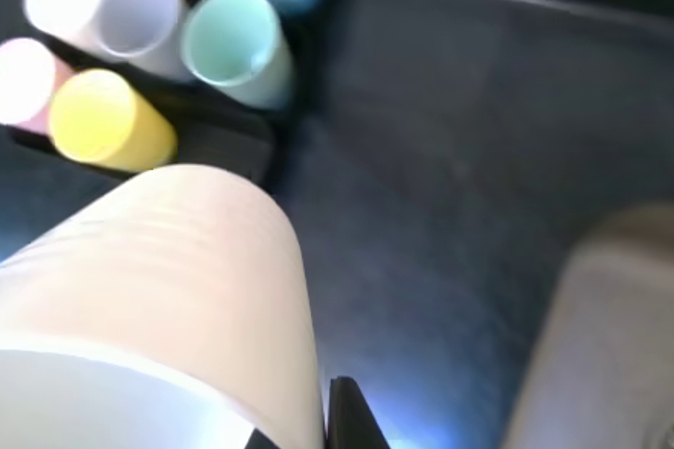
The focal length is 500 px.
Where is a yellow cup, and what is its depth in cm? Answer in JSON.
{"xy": [112, 132], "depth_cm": 38.3}
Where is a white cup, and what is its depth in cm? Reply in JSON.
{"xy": [143, 5], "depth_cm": 39.5}
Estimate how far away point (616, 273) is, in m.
0.360
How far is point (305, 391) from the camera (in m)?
0.085
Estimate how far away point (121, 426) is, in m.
0.119
